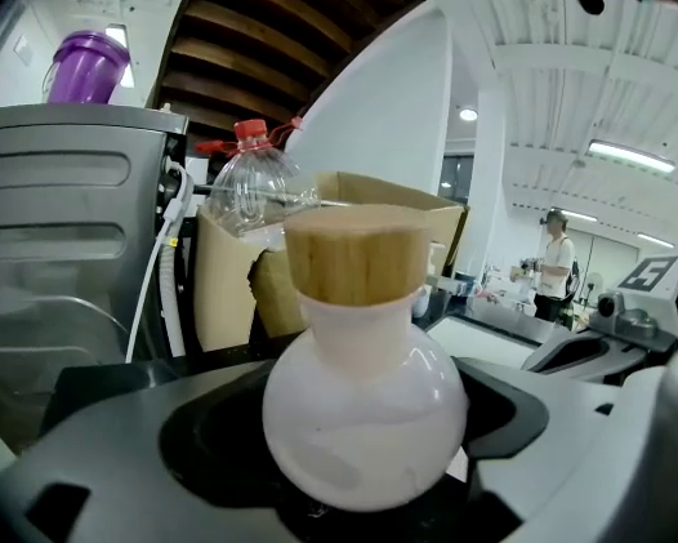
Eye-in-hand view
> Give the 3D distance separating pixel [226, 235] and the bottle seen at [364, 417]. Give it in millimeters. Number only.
305
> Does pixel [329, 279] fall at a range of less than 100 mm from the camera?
yes
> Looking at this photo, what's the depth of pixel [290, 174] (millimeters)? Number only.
372
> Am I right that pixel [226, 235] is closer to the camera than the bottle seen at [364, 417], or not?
no
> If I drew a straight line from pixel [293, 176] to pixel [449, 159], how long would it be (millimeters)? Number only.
5470
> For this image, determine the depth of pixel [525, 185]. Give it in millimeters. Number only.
3072
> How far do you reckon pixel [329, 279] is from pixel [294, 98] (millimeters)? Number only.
2079
